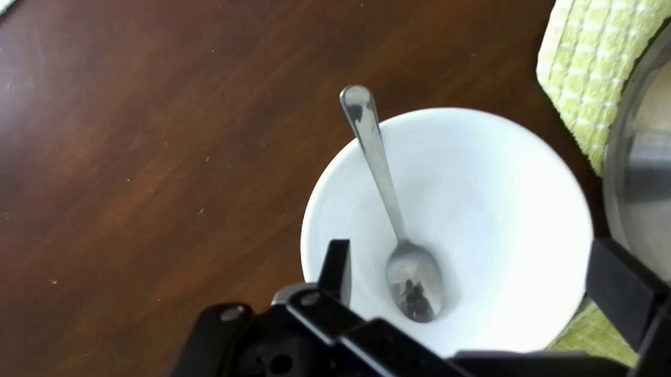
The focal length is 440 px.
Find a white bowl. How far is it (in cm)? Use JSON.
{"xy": [490, 194], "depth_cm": 21.2}
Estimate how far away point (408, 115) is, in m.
0.20
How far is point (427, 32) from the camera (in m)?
0.22
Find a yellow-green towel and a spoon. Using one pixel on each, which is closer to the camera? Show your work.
Yellow-green towel: pixel (608, 17), depth ≈ 19.4 cm
Spoon: pixel (412, 272), depth ≈ 22.7 cm
Depths: 19.4 < 22.7
Answer: yellow-green towel
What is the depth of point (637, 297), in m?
0.13
